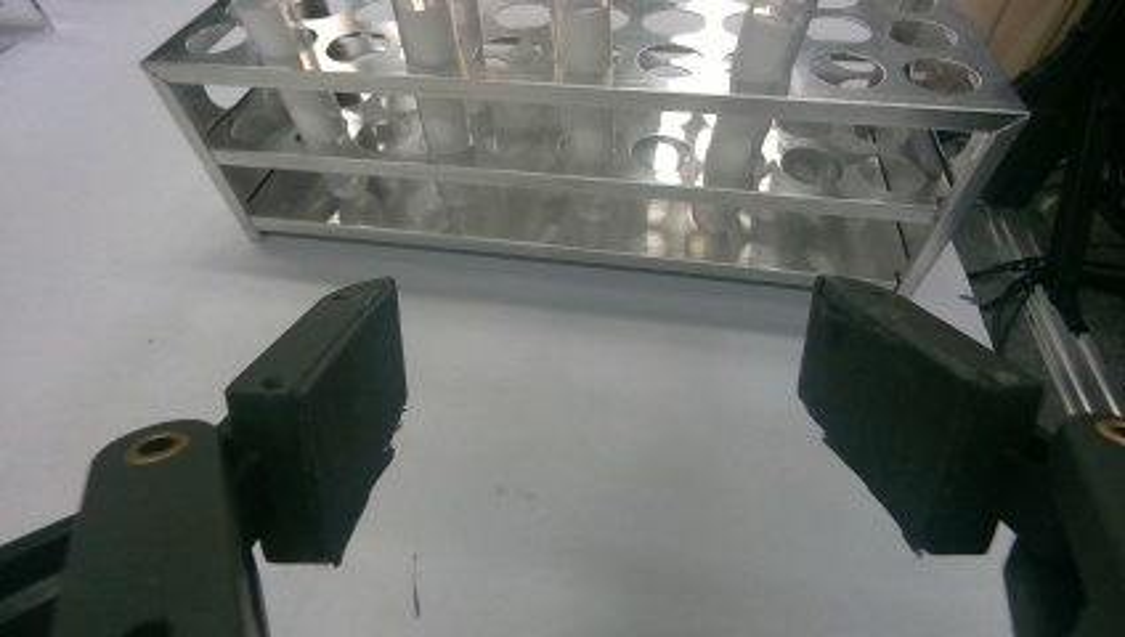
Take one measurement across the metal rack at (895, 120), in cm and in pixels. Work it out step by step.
True size ≈ 24.2 cm
Opposite edges: (192, 145), (1006, 145)
Apparent size = 1006 - 192 = 814 px
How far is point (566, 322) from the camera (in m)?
0.195
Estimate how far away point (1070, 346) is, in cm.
101.0
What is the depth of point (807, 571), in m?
0.142
